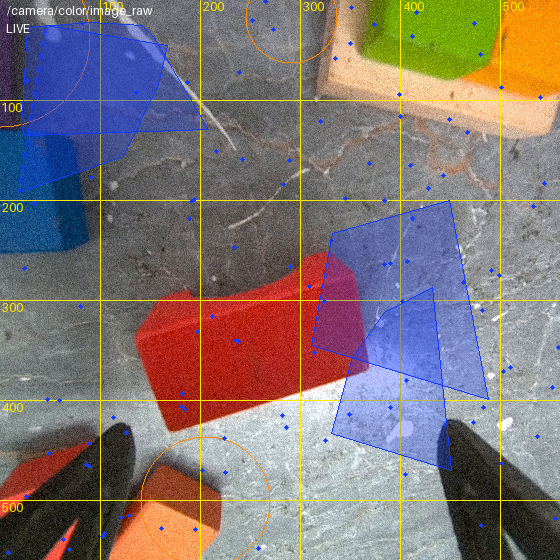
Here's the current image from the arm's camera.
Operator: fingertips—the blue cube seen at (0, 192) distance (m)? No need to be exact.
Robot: 0.10 metres
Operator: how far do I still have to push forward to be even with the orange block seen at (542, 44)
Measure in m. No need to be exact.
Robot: 0.03 metres
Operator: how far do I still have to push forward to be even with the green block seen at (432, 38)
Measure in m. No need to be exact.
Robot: 0.03 metres
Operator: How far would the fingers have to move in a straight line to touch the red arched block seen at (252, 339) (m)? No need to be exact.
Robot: 0.03 metres
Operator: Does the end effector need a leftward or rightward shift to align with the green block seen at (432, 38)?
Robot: right
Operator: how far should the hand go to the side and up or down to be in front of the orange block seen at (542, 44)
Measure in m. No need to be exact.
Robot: right by 0.07 metres, up by 0.10 metres
